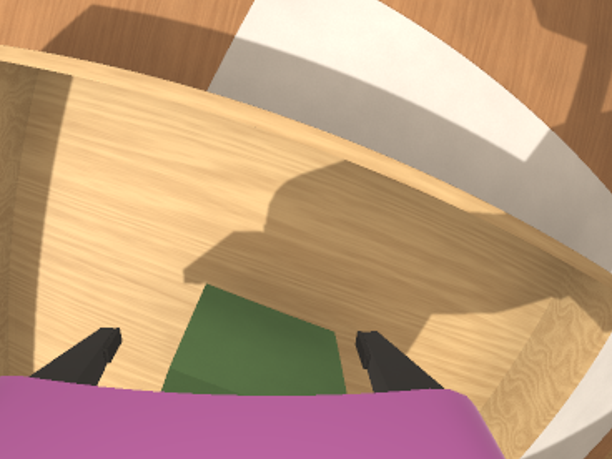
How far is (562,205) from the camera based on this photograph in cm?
16.8

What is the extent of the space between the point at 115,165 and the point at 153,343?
0.282ft

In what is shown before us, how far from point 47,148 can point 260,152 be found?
0.09 meters

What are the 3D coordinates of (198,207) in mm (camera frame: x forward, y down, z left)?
(156, -9, 43)

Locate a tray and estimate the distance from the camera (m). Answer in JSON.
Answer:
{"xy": [250, 223], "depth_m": 0.159}

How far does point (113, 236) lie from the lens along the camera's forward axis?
0.16 meters

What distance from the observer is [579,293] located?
16.0 cm

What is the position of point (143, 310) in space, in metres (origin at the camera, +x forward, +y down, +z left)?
(0.168, 0.037, 0.074)

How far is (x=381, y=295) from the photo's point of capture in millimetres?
172

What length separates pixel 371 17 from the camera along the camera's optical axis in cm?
14.1

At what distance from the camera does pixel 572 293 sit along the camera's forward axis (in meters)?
0.17

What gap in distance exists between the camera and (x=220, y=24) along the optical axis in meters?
0.14

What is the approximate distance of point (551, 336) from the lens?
0.554ft

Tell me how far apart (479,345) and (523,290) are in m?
0.04
